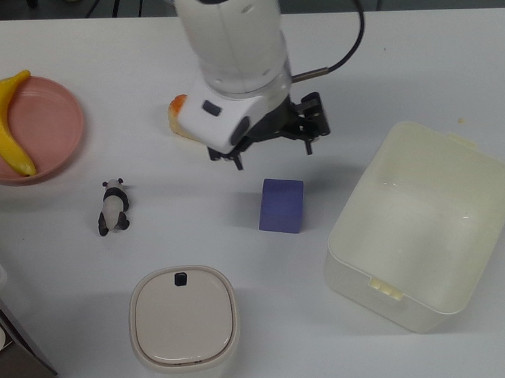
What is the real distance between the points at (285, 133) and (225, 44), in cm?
21.4
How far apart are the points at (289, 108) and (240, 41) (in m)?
0.17
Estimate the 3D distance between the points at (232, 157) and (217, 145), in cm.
16.6
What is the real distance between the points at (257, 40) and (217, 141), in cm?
11.2
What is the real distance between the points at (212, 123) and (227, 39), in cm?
10.4
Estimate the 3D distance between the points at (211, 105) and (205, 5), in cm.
13.0
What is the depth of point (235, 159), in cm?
76.9
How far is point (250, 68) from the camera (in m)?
0.55
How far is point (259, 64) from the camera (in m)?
0.56
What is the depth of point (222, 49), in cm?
51.9
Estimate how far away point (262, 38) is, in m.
0.52
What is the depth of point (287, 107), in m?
0.66
